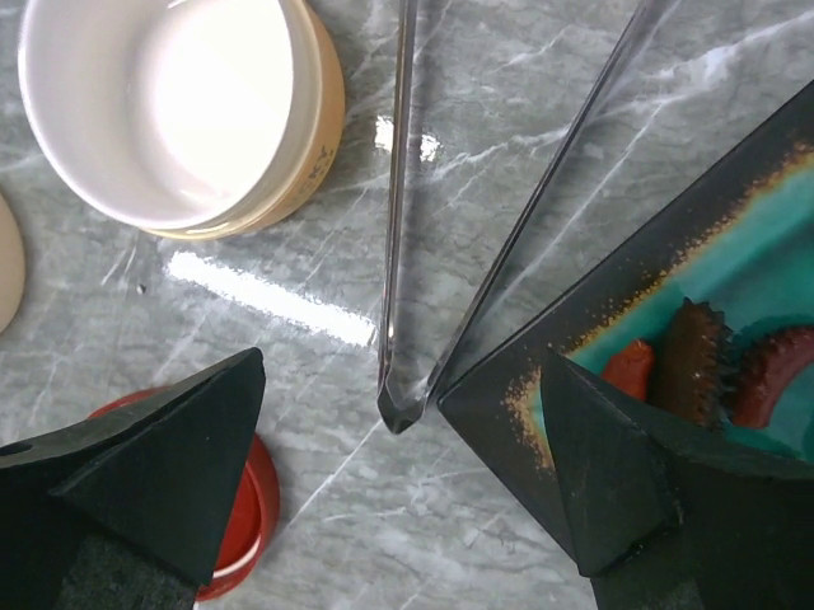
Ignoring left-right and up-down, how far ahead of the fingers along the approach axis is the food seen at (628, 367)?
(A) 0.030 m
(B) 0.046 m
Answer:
A
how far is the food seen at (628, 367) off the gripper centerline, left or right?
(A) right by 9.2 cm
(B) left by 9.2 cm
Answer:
A
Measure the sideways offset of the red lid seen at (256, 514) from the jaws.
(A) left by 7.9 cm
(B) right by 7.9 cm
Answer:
A
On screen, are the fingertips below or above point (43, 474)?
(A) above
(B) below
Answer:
A
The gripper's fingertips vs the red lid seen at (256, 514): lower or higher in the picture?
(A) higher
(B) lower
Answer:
A
